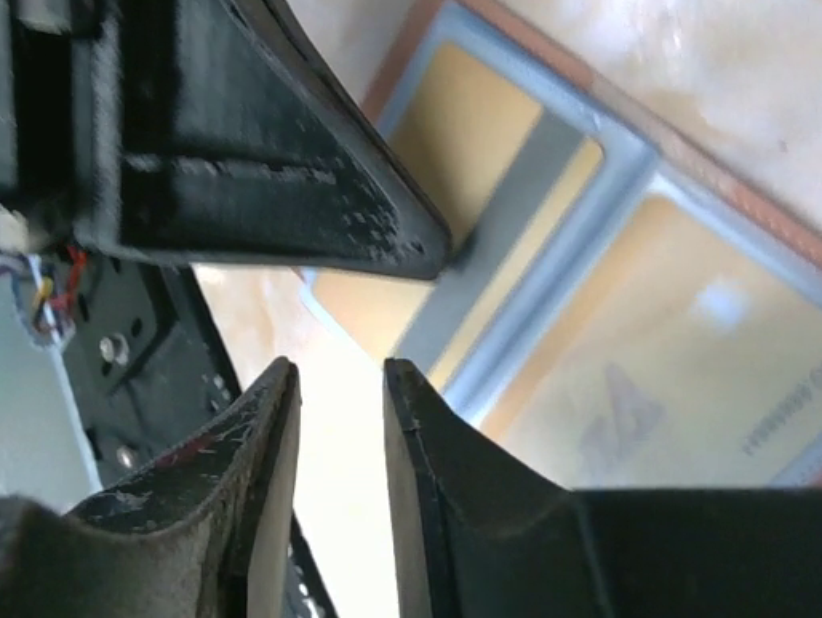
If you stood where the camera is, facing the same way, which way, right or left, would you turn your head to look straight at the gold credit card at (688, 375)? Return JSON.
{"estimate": "right"}
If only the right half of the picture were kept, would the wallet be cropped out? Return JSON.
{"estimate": "no"}
